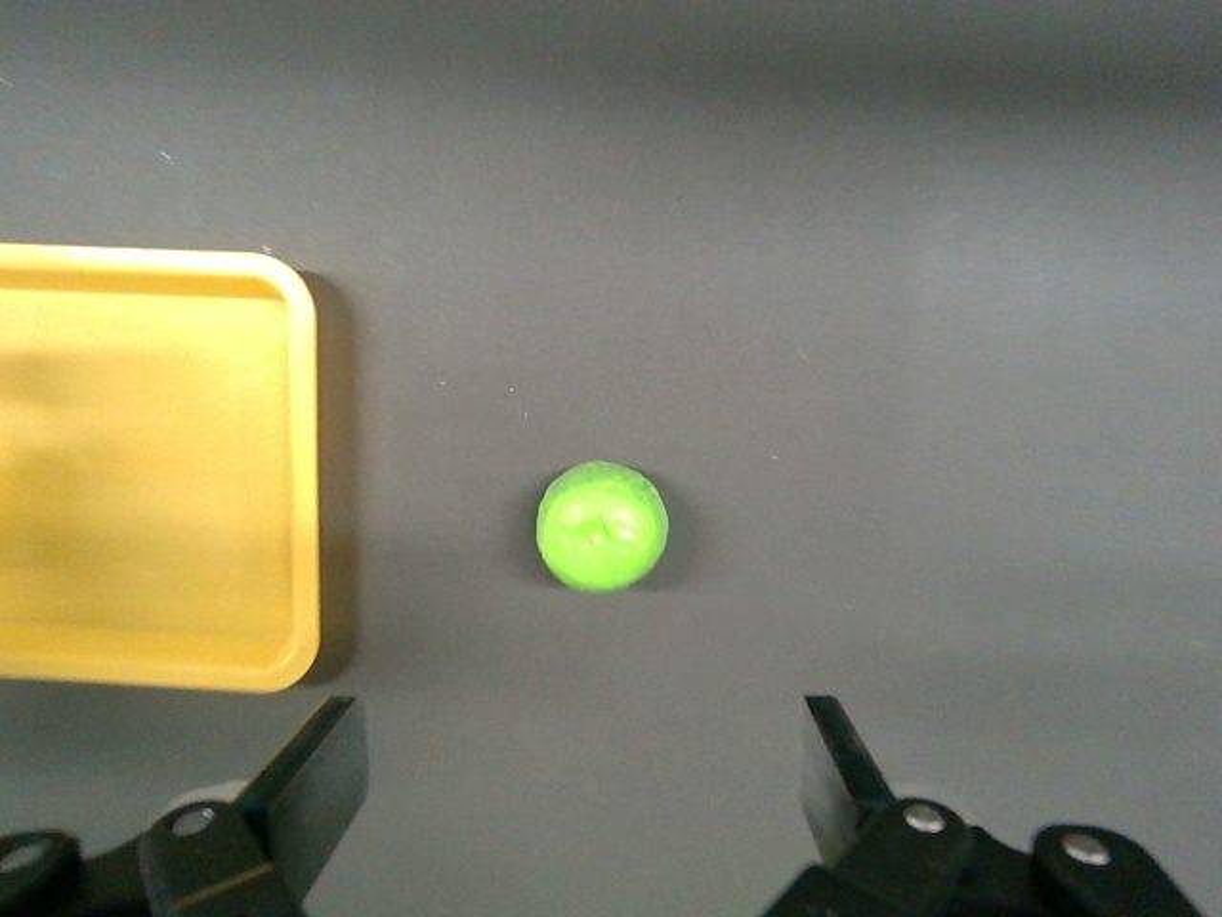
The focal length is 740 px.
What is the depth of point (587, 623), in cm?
47.0
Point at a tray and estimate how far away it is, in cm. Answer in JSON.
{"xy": [159, 381], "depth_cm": 46.1}
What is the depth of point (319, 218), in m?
0.45
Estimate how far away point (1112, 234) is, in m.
0.43
